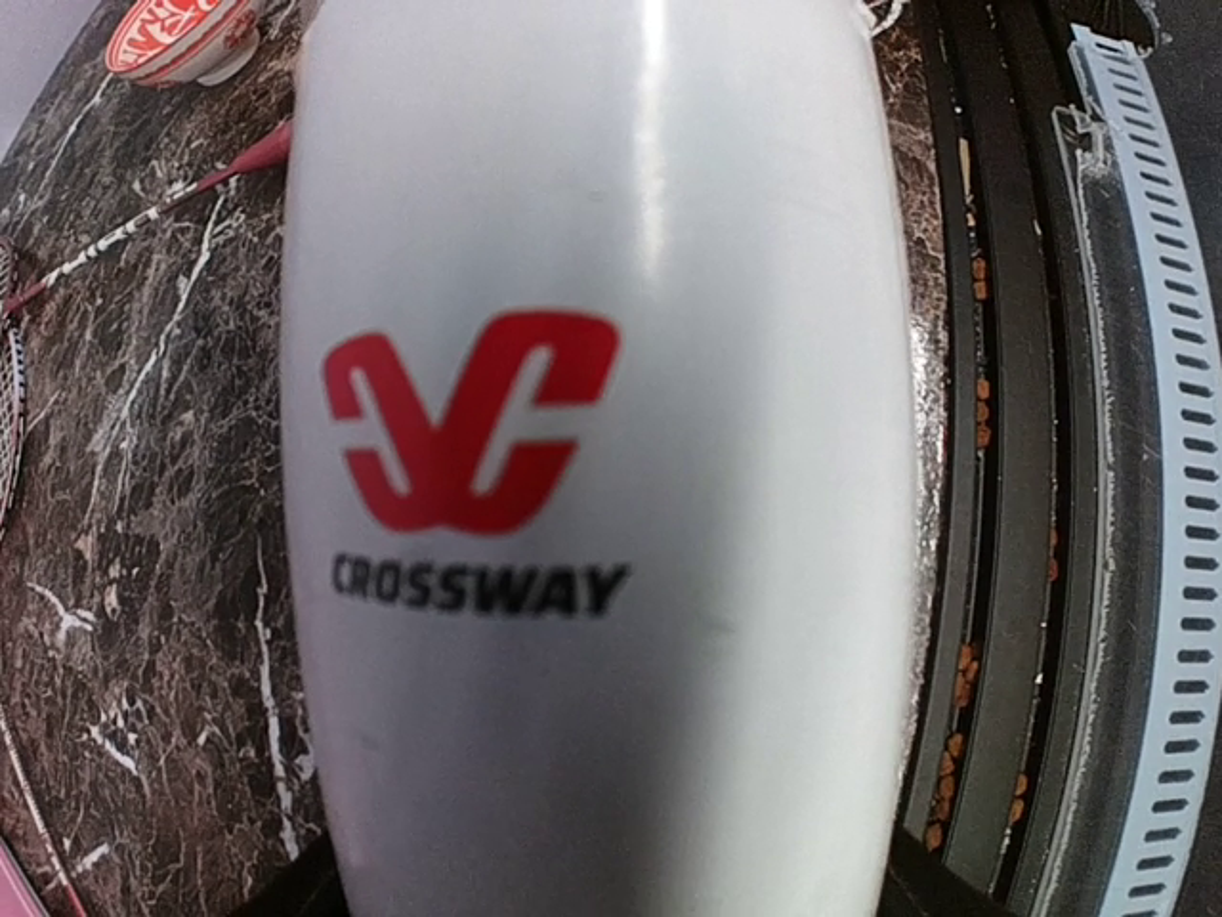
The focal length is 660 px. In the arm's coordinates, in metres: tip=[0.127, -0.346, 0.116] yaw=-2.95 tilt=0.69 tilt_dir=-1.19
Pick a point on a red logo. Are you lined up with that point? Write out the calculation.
Red logo: at (440, 453)
Going straight down, the gripper lands at: (610, 808)
Gap right in the image ≈ -0.004 m
Gap up in the image ≈ 0.043 m
Image right, in the arm's axes = (cos(yaw), sin(yaw)) = (cos(-2.95), sin(-2.95)) = (-0.982, -0.190)
Image up, in the arm's axes = (-sin(yaw), cos(yaw)) = (0.190, -0.982)
Move = gap right * image right + gap up * image up = -0.004 * (-0.982, -0.190) + 0.043 * (0.190, -0.982) = (0.012, -0.041) m
Goal = tip + move = (0.127, -0.346) + (0.012, -0.041) = (0.139, -0.387) m
Length of the move = sqrt(0.012^2 + (-0.041)^2) = 0.043 m
Lined up (within 0.02 m)? 0.043 >= 0.02, so no
